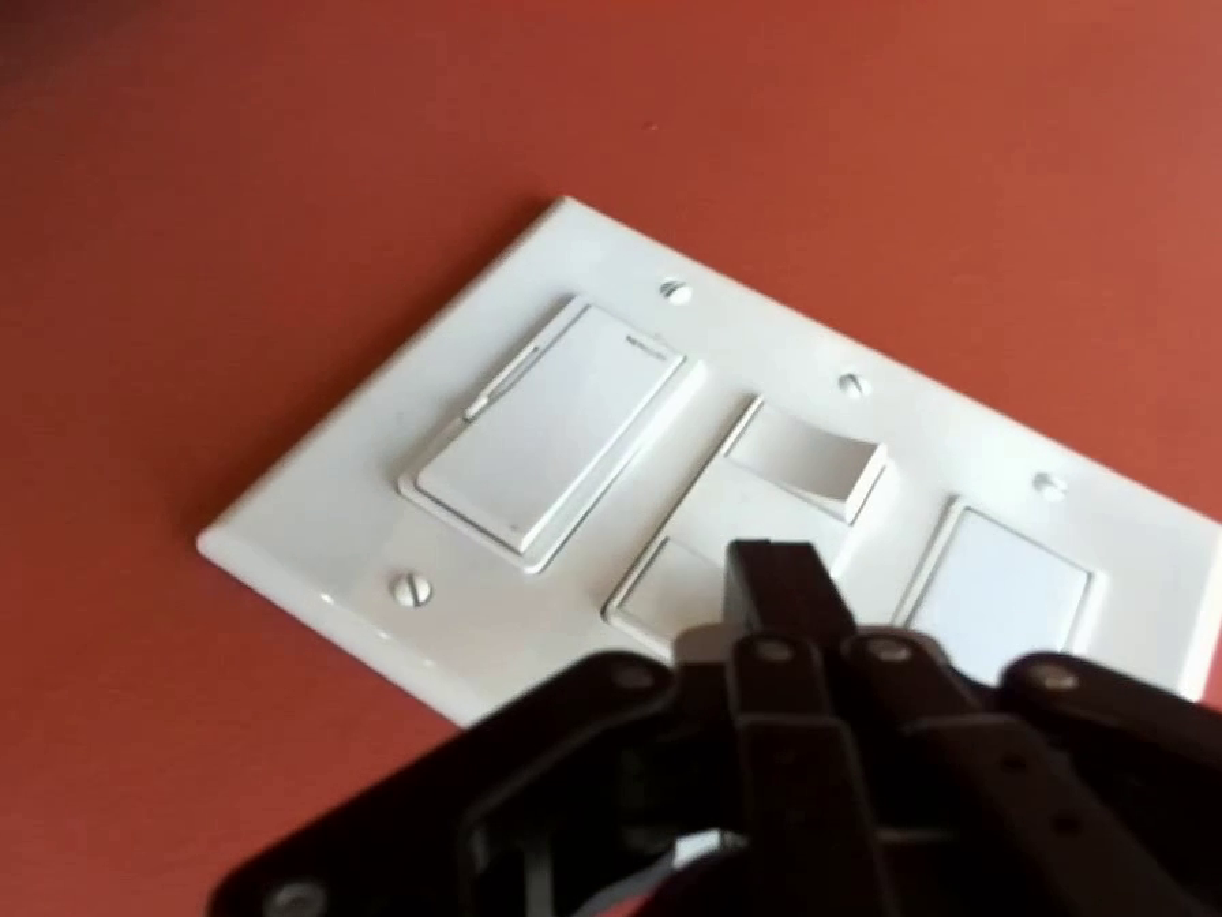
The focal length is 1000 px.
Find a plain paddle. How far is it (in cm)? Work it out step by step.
Pixel: (999, 587)
Opposite edges: (927, 569), (1067, 643)
Apparent size = sqrt((1067 - 927)^2 + (643 - 569)^2) = 158 px
Real size: about 2.9 cm
Depth = focal length * real size / apparent size = 1000 * 2.9 / 158 = 18.4 cm
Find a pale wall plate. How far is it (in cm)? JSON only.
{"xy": [330, 547], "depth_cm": 18.0}
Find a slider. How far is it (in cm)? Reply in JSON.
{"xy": [478, 408], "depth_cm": 19.9}
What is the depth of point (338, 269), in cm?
22.6
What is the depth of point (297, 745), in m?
0.168
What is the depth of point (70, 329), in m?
0.208
